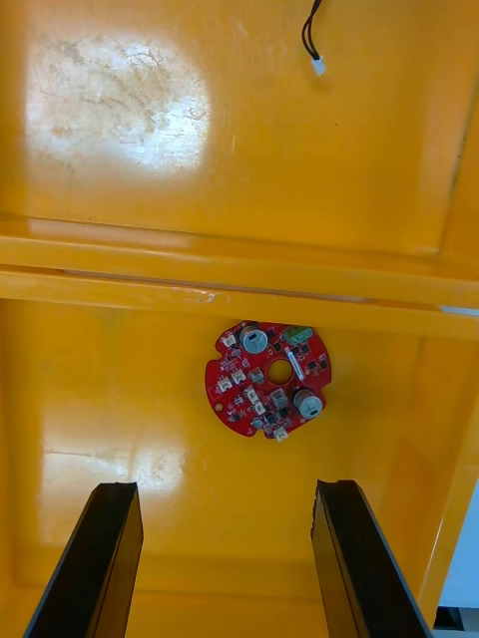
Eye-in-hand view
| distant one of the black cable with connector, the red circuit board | The red circuit board |
